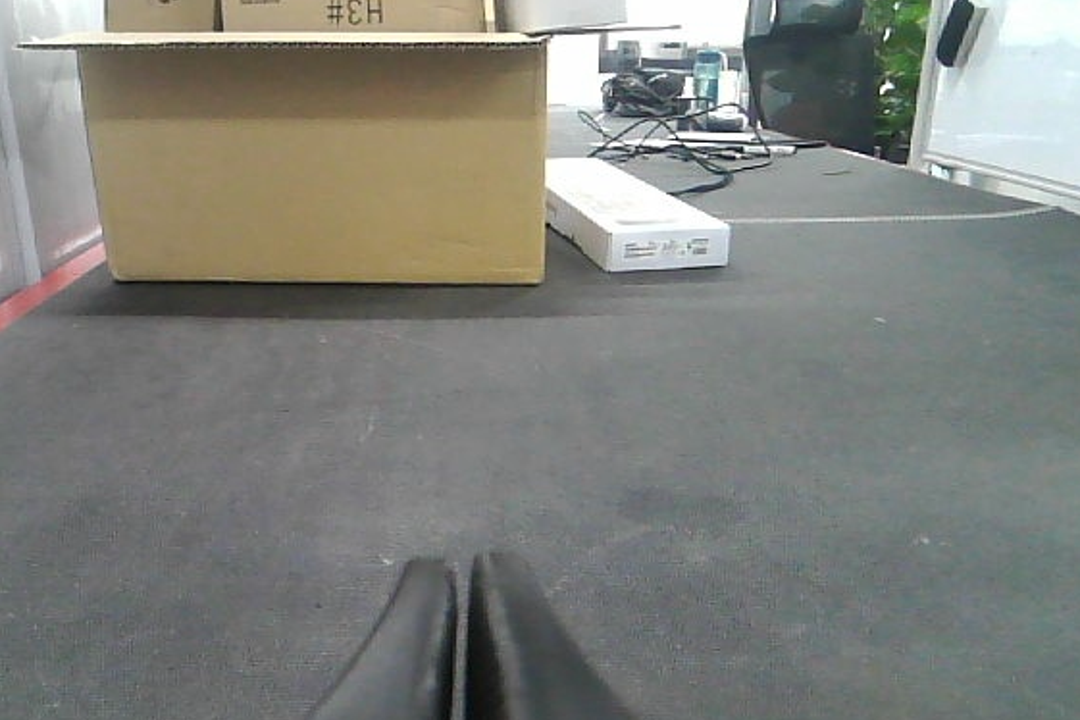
### Report the longest visible dimension of the large cardboard box at (260, 154).
(A) 43.9 centimetres
(B) 29.9 centimetres
(C) 64.4 centimetres
A

### How far from the camera would you say the large cardboard box at (260, 154) is?
(A) 92.5 centimetres
(B) 269.1 centimetres
(C) 54.3 centimetres
(D) 157.8 centimetres
A

